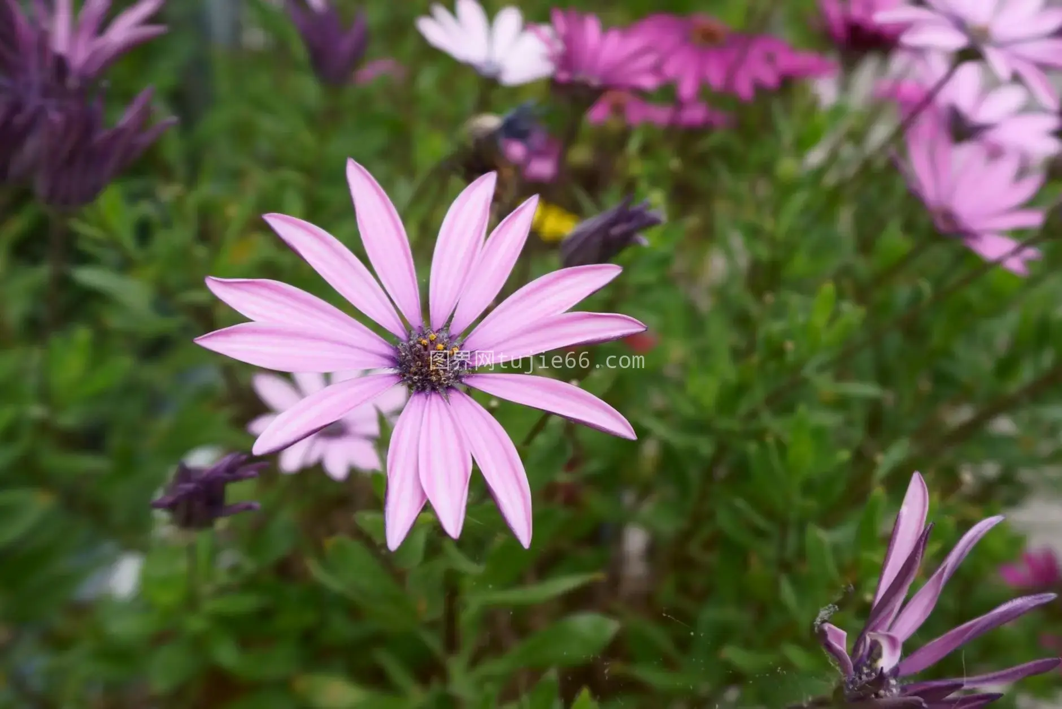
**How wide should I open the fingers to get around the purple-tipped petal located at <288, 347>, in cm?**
0.6 cm.

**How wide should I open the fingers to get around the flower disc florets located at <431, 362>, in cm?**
1.1 cm.

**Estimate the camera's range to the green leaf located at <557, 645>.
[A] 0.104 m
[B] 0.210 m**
[B] 0.210 m

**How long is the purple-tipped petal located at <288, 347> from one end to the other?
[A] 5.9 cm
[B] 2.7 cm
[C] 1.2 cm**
[B] 2.7 cm

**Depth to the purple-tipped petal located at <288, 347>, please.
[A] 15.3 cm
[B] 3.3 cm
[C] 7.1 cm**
[A] 15.3 cm

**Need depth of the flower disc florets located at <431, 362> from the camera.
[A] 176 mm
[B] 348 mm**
[A] 176 mm

